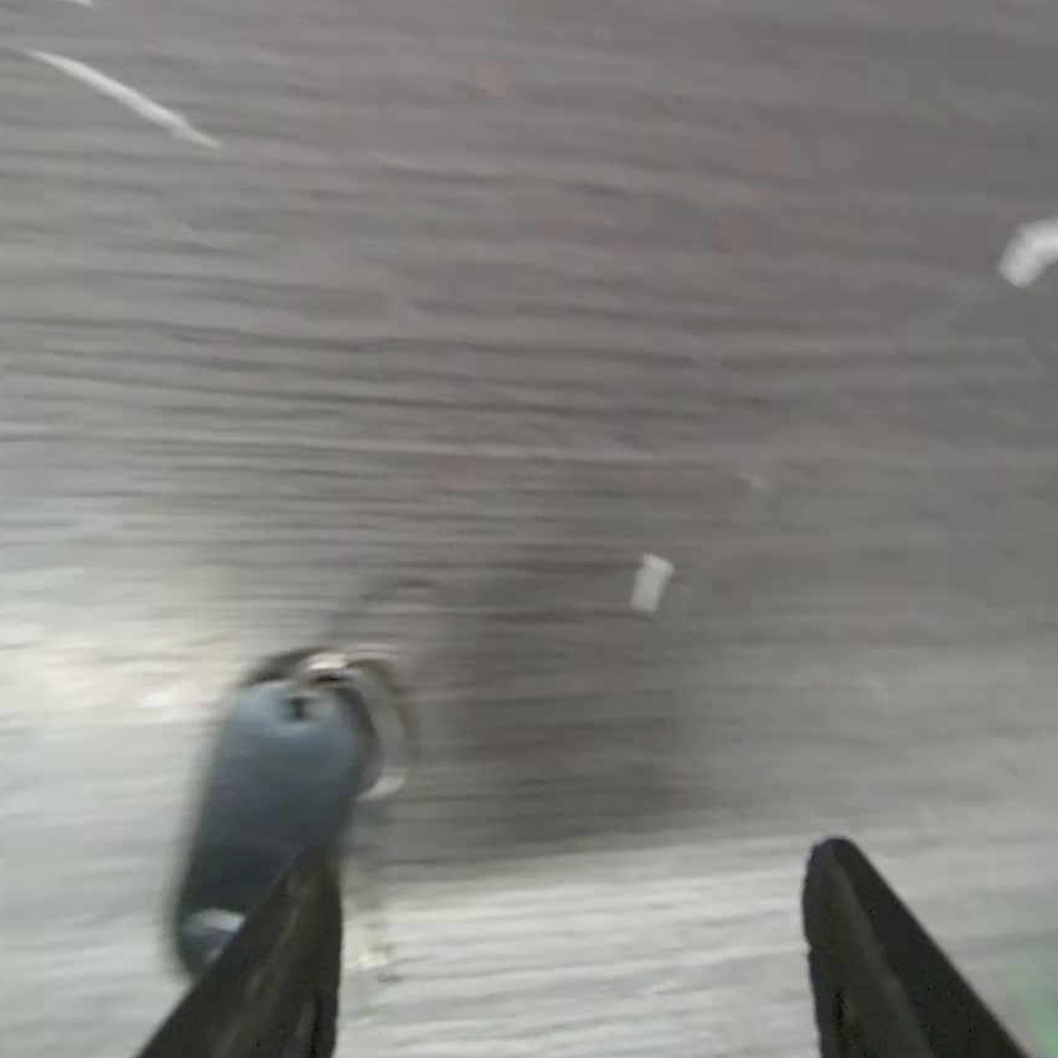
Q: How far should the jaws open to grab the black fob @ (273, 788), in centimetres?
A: The real-world width of the black fob @ (273, 788) is close to 2 centimetres.
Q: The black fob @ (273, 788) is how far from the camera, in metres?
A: The camera is separated from the black fob @ (273, 788) by 0.12 metres.
